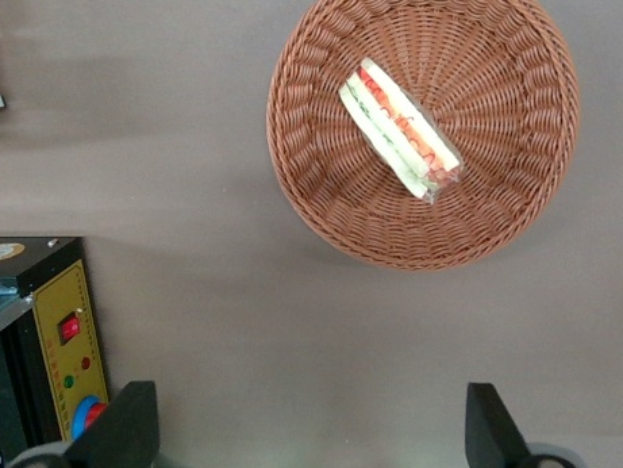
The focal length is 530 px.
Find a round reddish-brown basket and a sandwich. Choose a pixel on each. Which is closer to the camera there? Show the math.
Round reddish-brown basket: at (512, 190), depth ≈ 53.7 cm
Sandwich: at (399, 133), depth ≈ 45.8 cm
Comparison: 45.8 < 53.7
Answer: sandwich
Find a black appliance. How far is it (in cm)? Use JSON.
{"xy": [0, 337], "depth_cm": 48.9}
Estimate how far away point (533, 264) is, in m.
0.591
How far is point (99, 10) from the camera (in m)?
0.525
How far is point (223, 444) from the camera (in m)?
0.682
